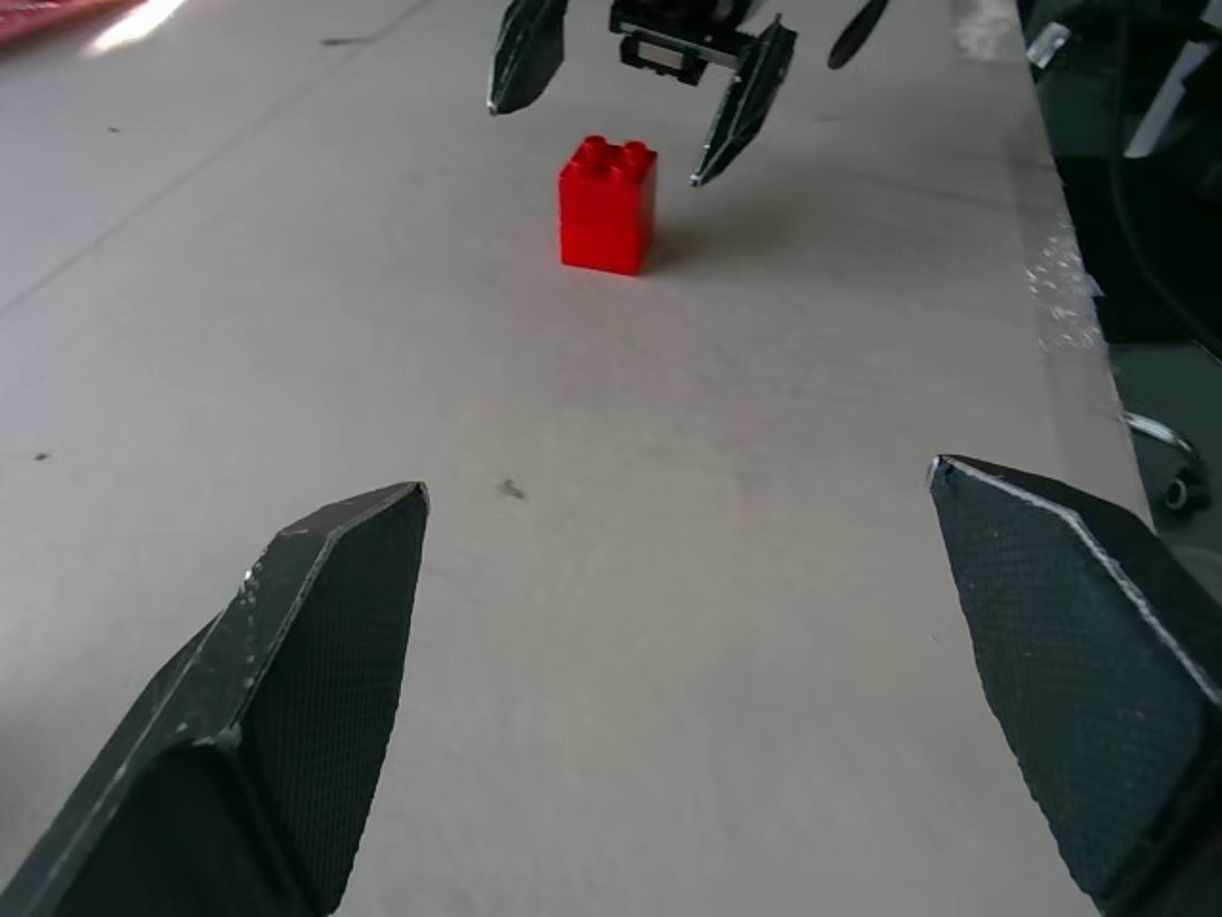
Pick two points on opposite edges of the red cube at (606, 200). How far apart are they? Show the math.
True size ≈ 4.5 cm
Edge pixels: (603, 269), (609, 141)
Apparent size = sqrt((609 - 603)^2 + (269 - 141)^2) = 128 px
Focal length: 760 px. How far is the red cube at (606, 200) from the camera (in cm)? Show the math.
Depth = focal length * true size / apparent size = 760 * 4.5 / 128 = 26.7 cm
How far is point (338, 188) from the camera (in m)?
0.328
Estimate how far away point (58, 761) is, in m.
0.156
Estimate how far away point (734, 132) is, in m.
0.290
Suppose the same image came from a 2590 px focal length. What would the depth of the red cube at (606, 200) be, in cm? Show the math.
Depth = focal length * true size / apparent size = 2590 * 4.5 / 128 = 91.1 cm
